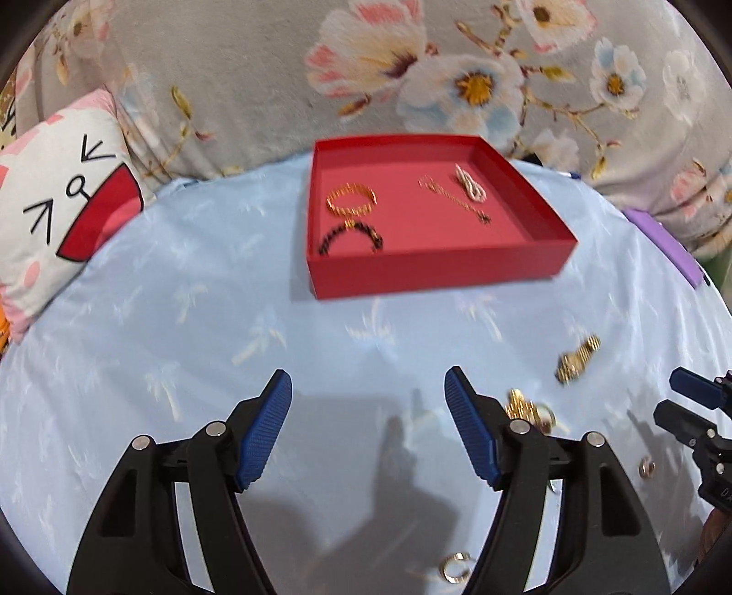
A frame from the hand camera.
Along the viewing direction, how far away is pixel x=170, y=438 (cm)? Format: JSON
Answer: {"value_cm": 13.6}
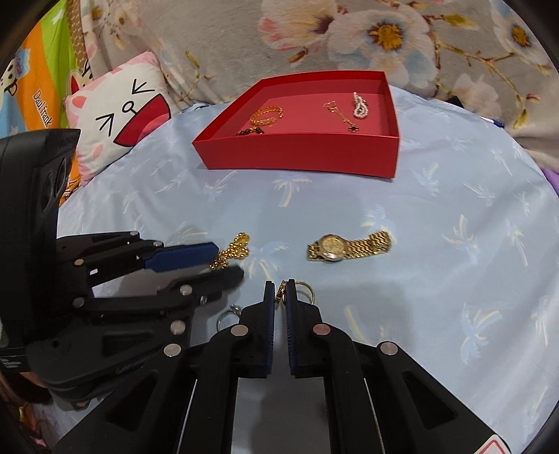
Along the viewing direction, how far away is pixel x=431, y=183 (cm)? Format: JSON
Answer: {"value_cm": 19.0}
